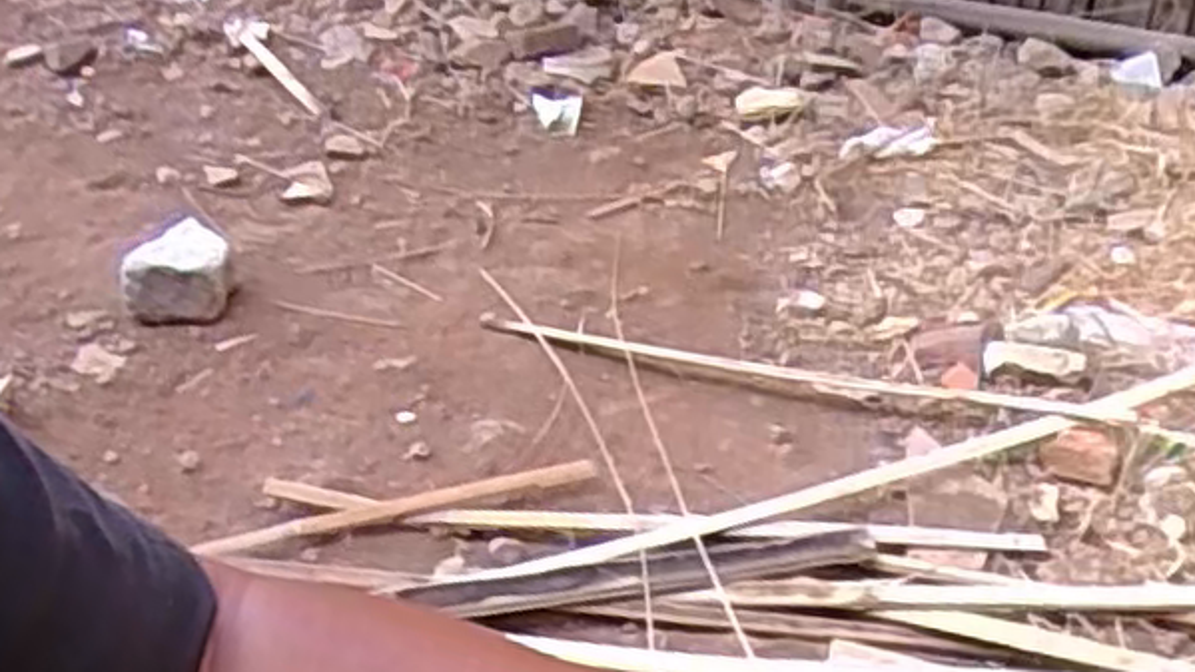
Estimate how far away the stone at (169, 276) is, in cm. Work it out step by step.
Endpoints: (118, 269), (233, 269)
Physical size ≈ 12.4 cm
Apparent size = 233 − 118 = 115 px
Focal length ≈ 1280 px
Depth = focal length × physical size ÷ apparent size = 1280 × 12.4 ÷ 115 = 138.0 cm
